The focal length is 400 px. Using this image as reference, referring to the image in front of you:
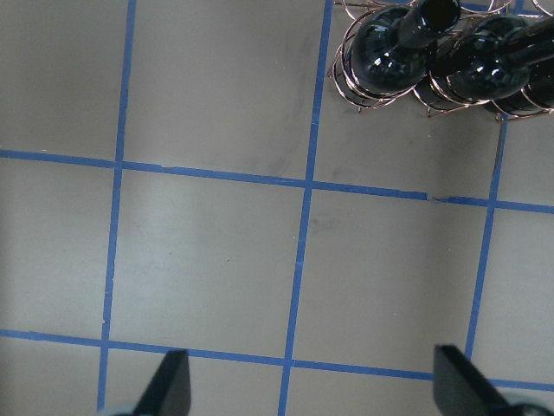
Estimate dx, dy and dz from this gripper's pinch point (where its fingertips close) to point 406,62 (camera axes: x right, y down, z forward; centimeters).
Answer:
(9.7, -18.3, 18.6)

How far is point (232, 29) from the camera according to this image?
496 millimetres

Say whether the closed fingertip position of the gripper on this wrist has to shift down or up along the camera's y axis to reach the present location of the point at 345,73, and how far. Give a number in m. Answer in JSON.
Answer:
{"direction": "up", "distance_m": 0.198}

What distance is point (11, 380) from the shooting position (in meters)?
0.538

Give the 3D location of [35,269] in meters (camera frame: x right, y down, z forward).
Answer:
(-0.323, 0.084, 0.524)

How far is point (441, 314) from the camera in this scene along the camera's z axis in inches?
20.79

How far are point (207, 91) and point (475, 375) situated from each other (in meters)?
0.455

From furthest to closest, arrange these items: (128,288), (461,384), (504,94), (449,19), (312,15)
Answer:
(128,288) → (312,15) → (504,94) → (449,19) → (461,384)

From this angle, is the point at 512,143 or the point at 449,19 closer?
the point at 449,19

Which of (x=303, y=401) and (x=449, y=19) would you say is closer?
(x=449, y=19)

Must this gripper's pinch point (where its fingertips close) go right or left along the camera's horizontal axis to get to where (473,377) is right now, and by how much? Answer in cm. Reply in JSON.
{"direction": "right", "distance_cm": 4.7}

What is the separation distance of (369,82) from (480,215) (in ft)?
0.843

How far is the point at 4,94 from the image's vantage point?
503 mm

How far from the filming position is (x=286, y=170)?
0.511 meters

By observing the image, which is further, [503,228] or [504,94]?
[503,228]

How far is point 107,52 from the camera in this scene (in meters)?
0.498

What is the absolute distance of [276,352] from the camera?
1.750ft

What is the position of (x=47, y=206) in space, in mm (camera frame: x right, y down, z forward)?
(-304, 2, 516)

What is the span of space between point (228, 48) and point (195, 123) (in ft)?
0.334

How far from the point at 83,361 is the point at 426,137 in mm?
539

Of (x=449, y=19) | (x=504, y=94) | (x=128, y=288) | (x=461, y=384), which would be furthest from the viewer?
(x=128, y=288)

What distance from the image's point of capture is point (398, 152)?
0.509 metres

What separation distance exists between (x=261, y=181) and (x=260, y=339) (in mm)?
209

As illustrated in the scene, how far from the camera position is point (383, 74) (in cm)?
36.1

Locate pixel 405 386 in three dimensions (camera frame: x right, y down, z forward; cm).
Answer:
(16.6, 24.3, 53.7)

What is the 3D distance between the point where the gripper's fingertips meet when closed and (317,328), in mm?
386

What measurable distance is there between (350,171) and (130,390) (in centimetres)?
41.5
